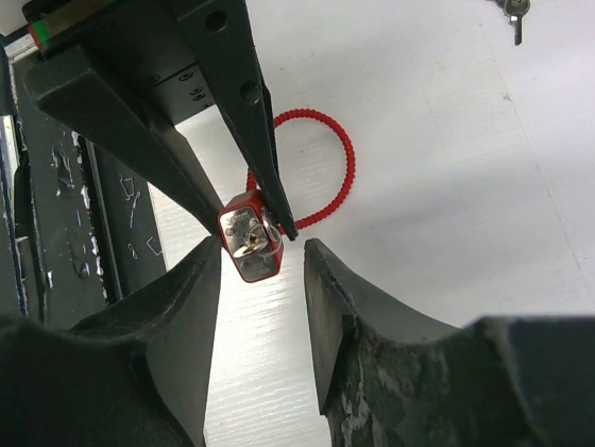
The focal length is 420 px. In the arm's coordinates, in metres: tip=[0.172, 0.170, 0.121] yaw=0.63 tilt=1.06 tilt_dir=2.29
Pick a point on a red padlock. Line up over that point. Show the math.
Red padlock: pixel (252, 245)
Going straight down, the gripper lands at: (269, 250)
Offset right in the picture ≈ -0.006 m
Offset up in the picture ≈ 0.002 m
Picture right, in the arm's axes = (cos(yaw), sin(yaw)) = (cos(0.63), sin(0.63)) = (0.808, 0.589)
Picture up, in the arm's axes = (-sin(yaw), cos(yaw)) = (-0.589, 0.808)
Move = offset right · picture right + offset up · picture up = -0.006 · (0.808, 0.589) + 0.002 · (-0.589, 0.808) = (-0.006, -0.002) m
New position = tip + move = (0.172, 0.170) + (-0.006, -0.002) = (0.166, 0.168) m
Length of the move = √((-0.006)² + (-0.002)²) = 0.006 m
Lined up before the move (within 0.02 m)? 0.006 < 0.02, so yes
